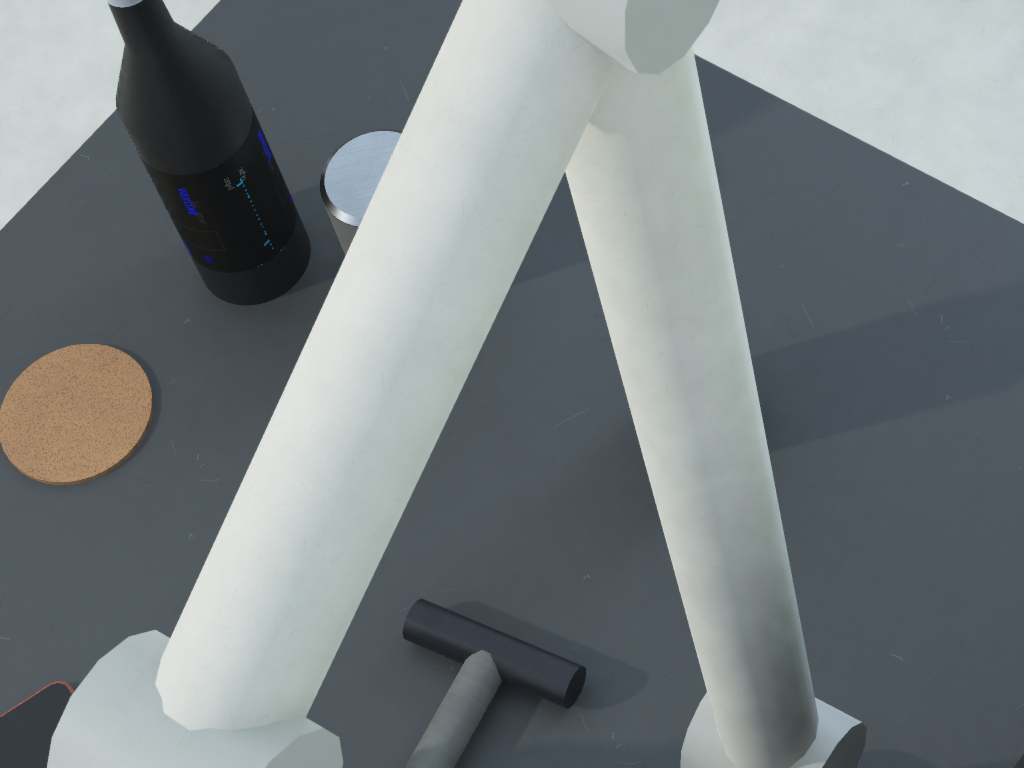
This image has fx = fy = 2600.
**What's the 3D distance the coaster @ (76, 414) to the surface at (430, 755), in m? No need to be exact.**
0.4

**please estimate depth for the hammer @ (480, 677)
Report lengths in m. No need to be exact.**
1.5

**The surface at (59, 416) vs the surface at (773, 631), which is nearer the lens?**
surface at (773, 631)

**Can you tell how much farther the camera is from the coaster @ (76, 414) than from the surface at (678, 237), in m? No need to be exact.**
0.8

**Judging from the image, how far is the surface at (59, 416) from the hammer @ (480, 677), in m? No need to be exact.**
0.4

**Under 3.6 m from the camera, the surface at (847, 233)? True or false?**
true

